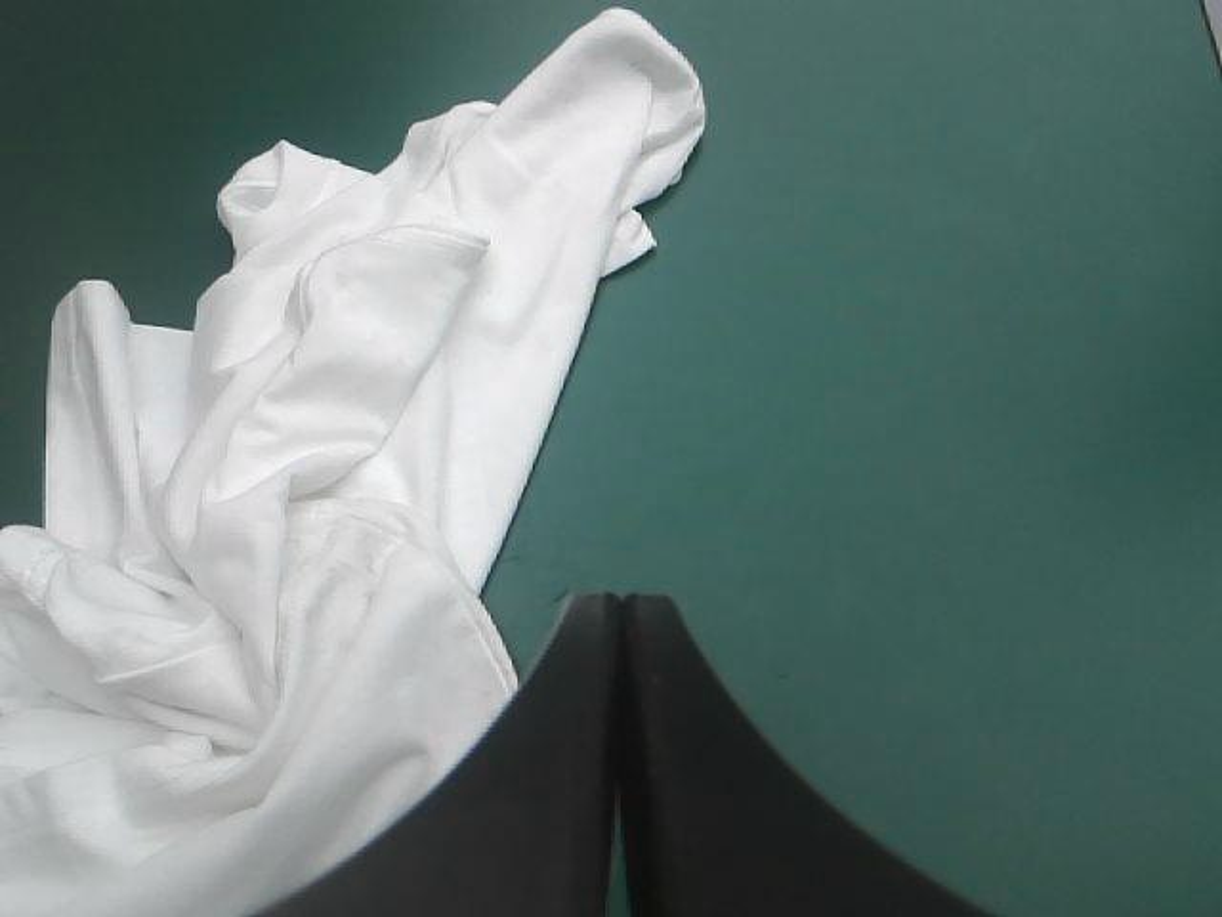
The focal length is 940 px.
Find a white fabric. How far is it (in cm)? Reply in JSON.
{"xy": [252, 654], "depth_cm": 33.4}
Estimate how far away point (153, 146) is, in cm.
44.3
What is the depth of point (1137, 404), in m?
0.396
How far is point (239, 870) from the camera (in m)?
0.302
